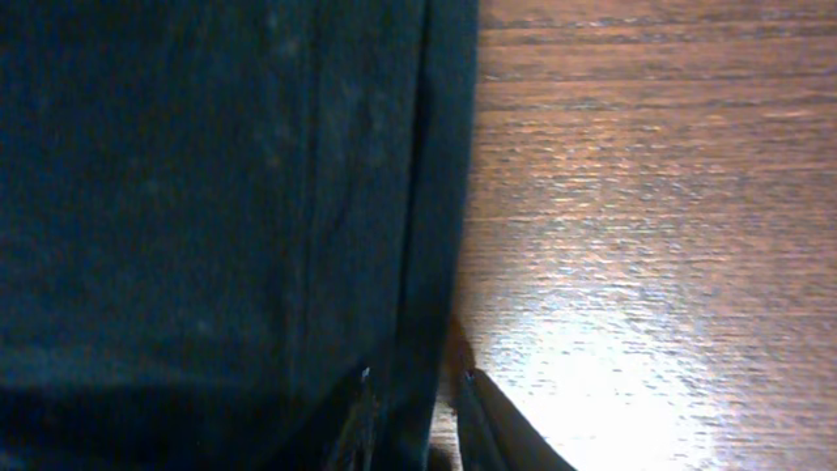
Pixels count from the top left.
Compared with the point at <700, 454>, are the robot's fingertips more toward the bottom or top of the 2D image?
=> top
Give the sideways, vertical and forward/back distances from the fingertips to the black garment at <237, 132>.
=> 1.5 inches left, 2.1 inches up, 0.7 inches forward
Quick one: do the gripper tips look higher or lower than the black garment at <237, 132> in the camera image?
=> lower
